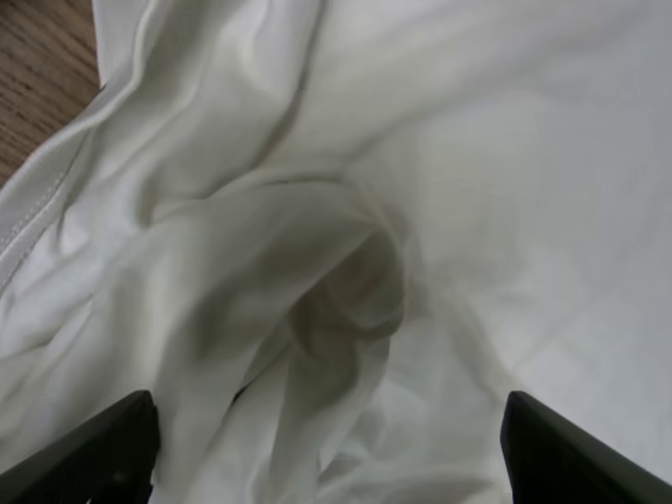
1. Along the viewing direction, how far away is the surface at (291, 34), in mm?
117mm
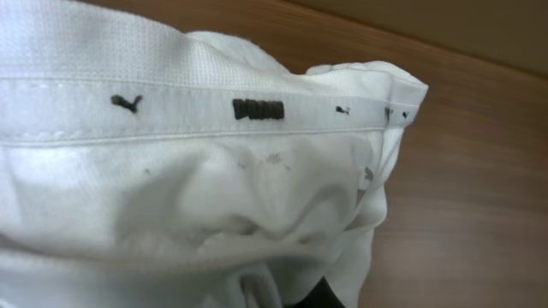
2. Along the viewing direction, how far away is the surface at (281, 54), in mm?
330mm
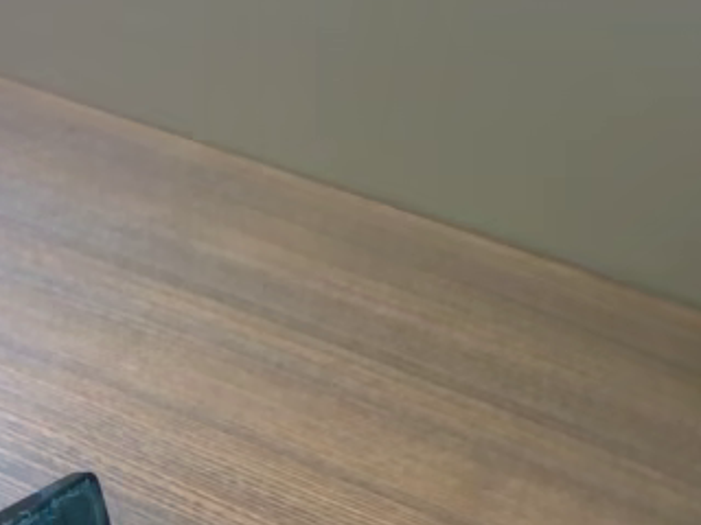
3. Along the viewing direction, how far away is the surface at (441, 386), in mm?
427mm
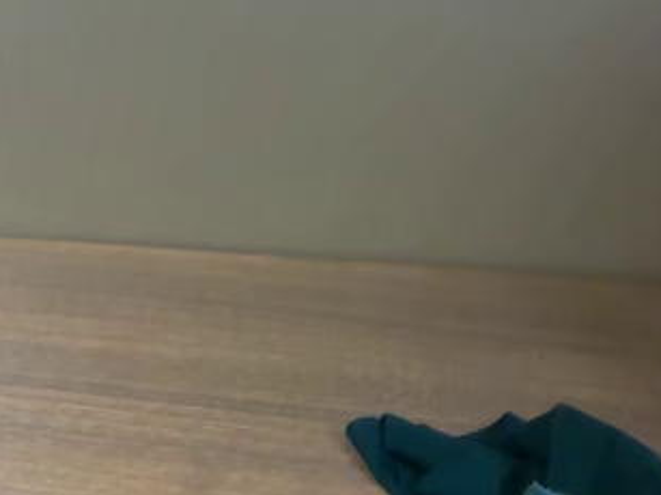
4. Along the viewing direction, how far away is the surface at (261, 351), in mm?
481mm
